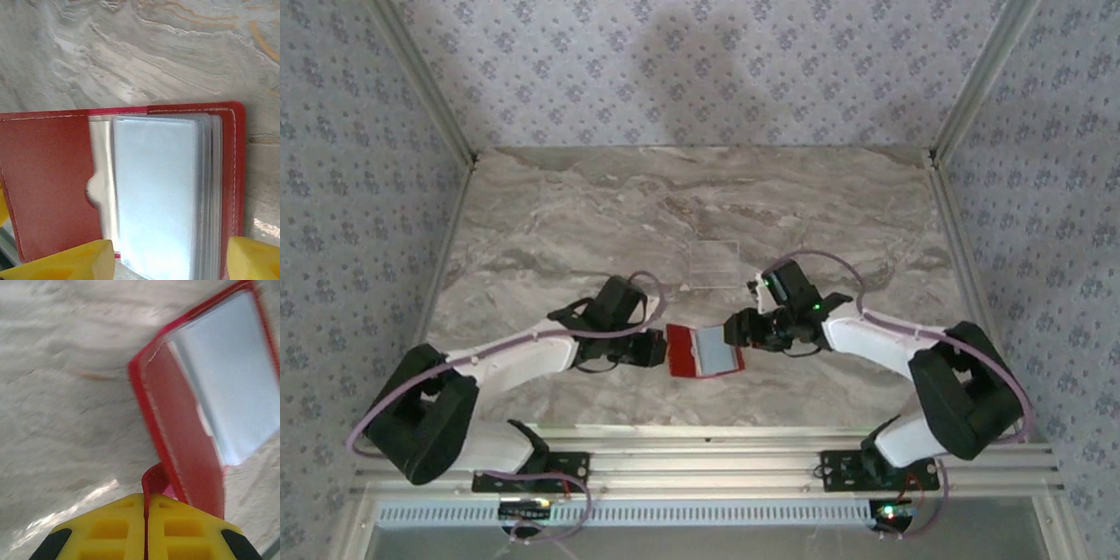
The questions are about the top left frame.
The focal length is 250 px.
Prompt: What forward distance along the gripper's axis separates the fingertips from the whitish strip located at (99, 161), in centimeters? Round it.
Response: 7

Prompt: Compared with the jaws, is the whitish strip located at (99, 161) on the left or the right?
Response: left

